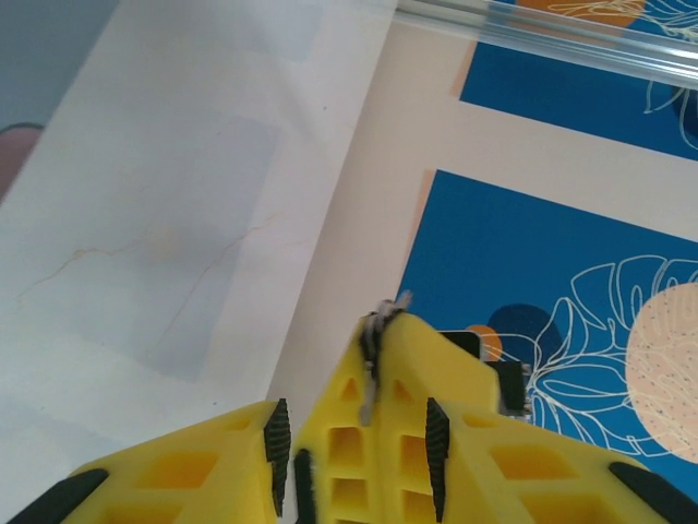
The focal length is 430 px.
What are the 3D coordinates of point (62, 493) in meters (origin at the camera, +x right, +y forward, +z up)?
(-0.039, 0.058, -0.032)

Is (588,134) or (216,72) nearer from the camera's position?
(216,72)

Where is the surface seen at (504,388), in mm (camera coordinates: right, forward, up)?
(68, 189, -56)

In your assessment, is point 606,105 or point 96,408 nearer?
point 96,408

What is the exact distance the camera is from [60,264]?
177mm

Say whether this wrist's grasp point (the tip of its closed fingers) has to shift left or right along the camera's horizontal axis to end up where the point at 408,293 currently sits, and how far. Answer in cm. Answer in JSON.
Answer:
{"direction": "right", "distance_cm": 8.4}

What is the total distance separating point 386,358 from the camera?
101 mm

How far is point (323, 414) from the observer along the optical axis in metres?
0.11

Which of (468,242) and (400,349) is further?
(468,242)

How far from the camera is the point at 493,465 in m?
0.06

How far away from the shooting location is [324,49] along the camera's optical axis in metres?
0.40

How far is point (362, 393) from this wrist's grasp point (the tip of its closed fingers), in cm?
1.0

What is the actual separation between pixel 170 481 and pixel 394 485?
0.05m

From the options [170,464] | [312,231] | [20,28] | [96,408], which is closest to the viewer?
[170,464]

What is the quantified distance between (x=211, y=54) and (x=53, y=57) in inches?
3.91

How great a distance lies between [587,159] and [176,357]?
0.60 m

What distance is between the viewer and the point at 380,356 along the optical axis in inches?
4.02

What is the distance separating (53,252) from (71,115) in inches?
2.17

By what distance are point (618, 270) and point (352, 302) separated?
1.233 ft

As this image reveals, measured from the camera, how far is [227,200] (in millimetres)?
302

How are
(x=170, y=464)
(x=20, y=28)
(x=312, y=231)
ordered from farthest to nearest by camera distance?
1. (x=312, y=231)
2. (x=20, y=28)
3. (x=170, y=464)

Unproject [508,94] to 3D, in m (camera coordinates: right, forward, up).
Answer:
(0.238, 0.637, 0.249)

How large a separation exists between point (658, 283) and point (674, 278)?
0.02 meters

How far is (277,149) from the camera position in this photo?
0.36 meters

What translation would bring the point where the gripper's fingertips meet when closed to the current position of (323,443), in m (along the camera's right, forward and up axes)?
(-0.008, 0.014, -0.011)

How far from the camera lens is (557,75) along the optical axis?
2.070ft

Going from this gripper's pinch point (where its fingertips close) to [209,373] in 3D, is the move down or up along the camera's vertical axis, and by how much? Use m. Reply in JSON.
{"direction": "down", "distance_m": 0.062}
